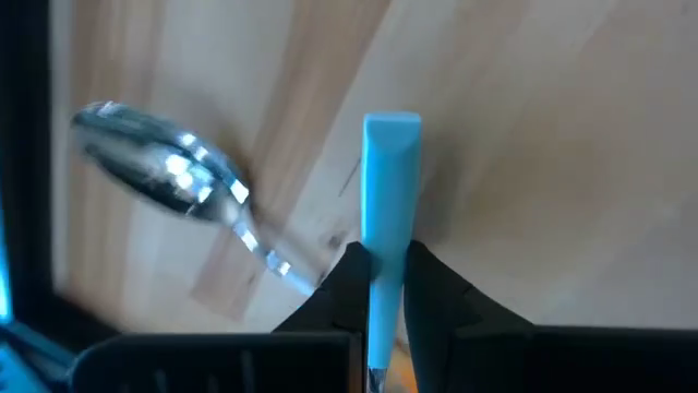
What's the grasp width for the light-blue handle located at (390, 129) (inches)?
0.5 in
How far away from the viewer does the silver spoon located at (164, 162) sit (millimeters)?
97 mm
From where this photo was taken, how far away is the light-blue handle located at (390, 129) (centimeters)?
7.8 cm
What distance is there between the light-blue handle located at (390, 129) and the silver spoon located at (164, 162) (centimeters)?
6.3 cm
